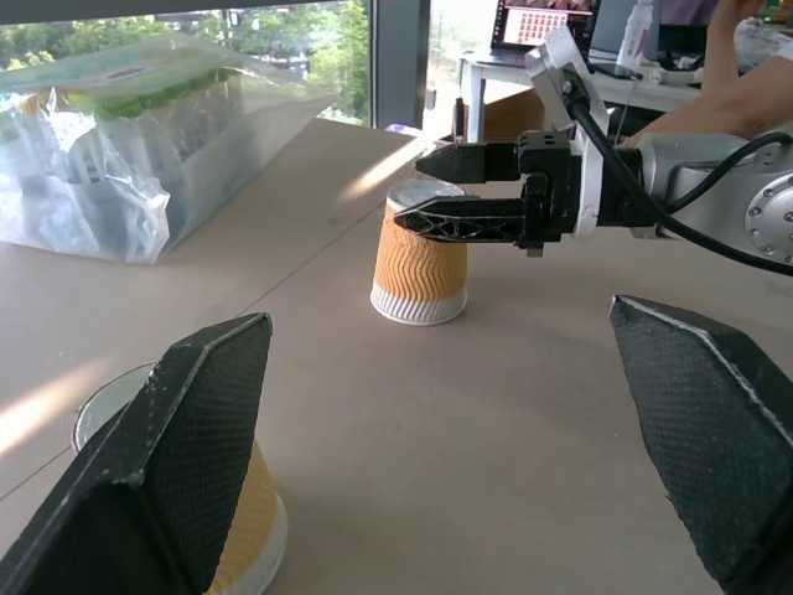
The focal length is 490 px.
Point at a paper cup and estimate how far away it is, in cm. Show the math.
Location: (419, 273)
Endpoints: (378, 252), (466, 252)
Apparent size = 466 − 378 = 88 px
Real size ≈ 6.3 cm
Distance from the camera = focal length × real size / apparent size = 490 × 6.3 / 88 = 35.1 cm
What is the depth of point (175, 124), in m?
0.403
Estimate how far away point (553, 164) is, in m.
0.264
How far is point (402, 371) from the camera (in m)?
0.312
